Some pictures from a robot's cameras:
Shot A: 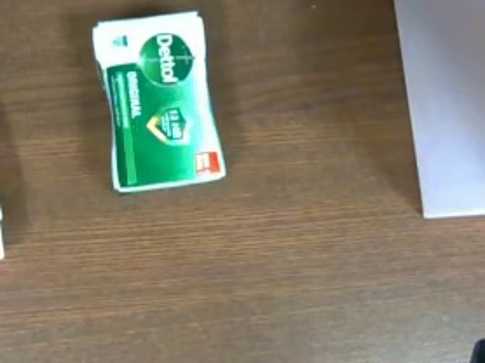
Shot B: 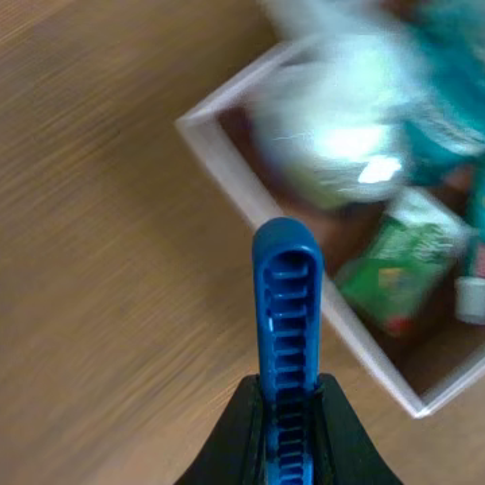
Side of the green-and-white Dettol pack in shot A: left.
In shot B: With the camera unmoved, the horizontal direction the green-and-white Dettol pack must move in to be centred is left.
